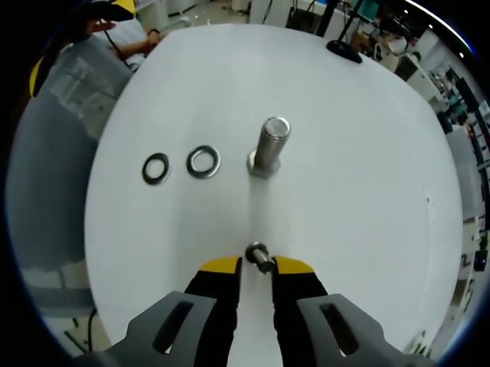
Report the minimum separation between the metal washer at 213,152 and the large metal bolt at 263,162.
~26 millimetres
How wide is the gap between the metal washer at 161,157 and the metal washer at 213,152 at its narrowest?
~17 millimetres
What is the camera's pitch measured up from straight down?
~16°
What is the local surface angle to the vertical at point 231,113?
~90°
